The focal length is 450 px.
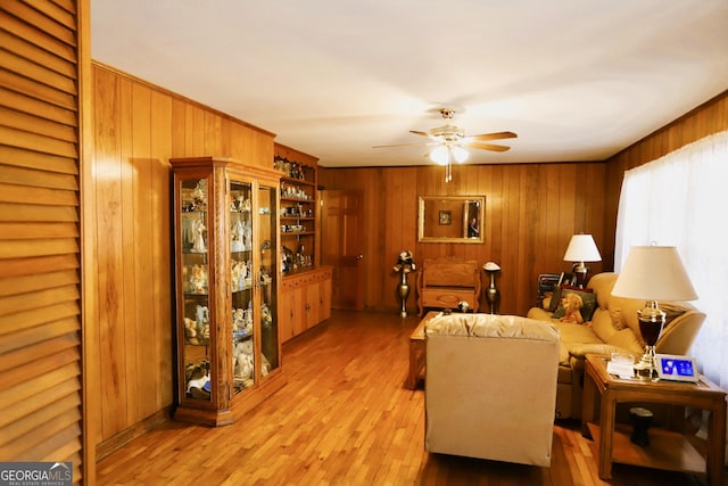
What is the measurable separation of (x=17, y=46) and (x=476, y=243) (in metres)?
6.38

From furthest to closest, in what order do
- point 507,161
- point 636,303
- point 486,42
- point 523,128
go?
1. point 507,161
2. point 523,128
3. point 636,303
4. point 486,42

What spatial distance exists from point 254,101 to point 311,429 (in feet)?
8.10

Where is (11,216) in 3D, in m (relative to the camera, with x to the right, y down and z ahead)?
(-0.76, -0.06, 0.96)

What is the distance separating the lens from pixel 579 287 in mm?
5133

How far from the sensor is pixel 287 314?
513 centimetres

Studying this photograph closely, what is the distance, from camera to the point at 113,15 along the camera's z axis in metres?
2.04

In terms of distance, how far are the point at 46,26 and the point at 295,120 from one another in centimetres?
310

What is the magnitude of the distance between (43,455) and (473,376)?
1925 mm

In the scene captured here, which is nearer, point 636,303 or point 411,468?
point 411,468

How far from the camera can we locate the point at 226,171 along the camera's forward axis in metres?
3.17

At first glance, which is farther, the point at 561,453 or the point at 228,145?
the point at 228,145

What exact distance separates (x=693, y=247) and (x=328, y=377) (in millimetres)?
3197

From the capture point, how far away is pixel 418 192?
7.02 meters

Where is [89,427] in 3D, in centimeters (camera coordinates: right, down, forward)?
(-69, 47, 113)

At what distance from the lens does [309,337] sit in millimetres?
5578

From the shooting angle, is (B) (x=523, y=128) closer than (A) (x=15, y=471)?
No

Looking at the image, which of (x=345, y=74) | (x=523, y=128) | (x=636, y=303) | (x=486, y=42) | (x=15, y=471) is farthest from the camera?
(x=523, y=128)

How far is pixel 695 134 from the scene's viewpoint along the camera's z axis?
3.55 m

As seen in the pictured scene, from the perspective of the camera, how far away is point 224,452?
2.81 m

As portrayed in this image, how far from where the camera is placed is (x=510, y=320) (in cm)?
243

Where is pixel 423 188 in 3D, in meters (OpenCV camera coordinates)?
(0.93, -0.85, 6.99)

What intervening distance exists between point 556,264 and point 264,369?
4689 millimetres
